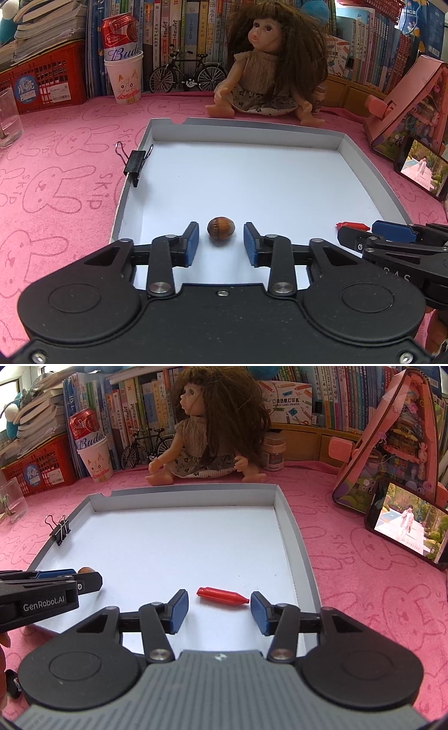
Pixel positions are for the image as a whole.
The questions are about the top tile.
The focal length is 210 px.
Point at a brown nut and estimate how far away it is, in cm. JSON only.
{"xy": [221, 227], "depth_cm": 16.6}
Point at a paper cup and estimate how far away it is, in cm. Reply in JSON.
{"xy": [123, 70], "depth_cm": 31.3}
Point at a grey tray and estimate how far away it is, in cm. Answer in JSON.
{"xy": [246, 131], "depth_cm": 28.0}
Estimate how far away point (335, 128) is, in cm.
38.9
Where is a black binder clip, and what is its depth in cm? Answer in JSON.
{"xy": [136, 163], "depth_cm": 18.4}
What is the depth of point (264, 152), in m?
0.280
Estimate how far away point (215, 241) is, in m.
0.174
